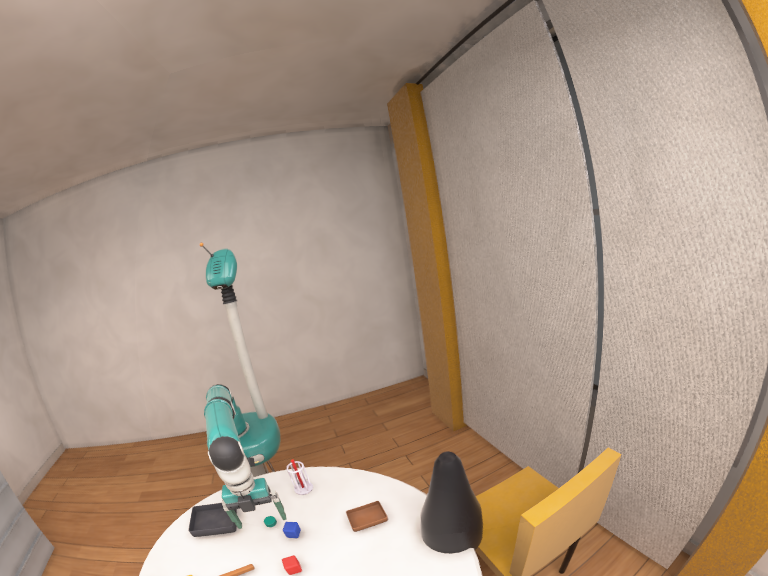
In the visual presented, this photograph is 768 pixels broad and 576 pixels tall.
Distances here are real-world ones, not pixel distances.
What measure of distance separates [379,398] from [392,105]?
8.711ft

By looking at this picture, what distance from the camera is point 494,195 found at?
1530 mm

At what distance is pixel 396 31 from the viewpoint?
131.7 cm

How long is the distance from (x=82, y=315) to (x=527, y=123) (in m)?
3.825

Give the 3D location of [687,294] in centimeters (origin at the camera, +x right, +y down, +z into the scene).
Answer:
(97.4, 2.1, 68.6)

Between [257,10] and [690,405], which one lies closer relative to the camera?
[690,405]

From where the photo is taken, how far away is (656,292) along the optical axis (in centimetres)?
80.3

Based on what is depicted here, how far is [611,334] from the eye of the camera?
3.334 ft

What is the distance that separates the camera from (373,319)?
3143 millimetres

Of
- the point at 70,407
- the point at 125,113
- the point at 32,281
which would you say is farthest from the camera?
the point at 70,407

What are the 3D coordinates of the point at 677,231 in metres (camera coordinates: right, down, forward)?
(0.930, -0.179, 0.687)

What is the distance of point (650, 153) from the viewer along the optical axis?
0.707 m

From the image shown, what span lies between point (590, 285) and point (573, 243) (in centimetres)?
18.5

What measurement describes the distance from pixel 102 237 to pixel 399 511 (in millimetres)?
3201

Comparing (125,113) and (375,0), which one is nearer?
(375,0)

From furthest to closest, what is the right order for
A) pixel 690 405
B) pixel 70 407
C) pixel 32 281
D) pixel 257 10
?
pixel 70 407 > pixel 32 281 > pixel 257 10 > pixel 690 405

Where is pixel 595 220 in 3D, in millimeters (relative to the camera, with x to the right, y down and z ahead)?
(905, -289, 1127)

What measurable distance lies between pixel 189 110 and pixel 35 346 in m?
3.010

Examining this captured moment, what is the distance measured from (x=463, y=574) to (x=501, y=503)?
1.770 ft

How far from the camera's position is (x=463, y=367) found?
2.195 m

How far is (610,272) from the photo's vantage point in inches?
38.72

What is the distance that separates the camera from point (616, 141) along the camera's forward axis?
2.676 feet

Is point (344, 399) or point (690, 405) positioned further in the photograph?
point (344, 399)
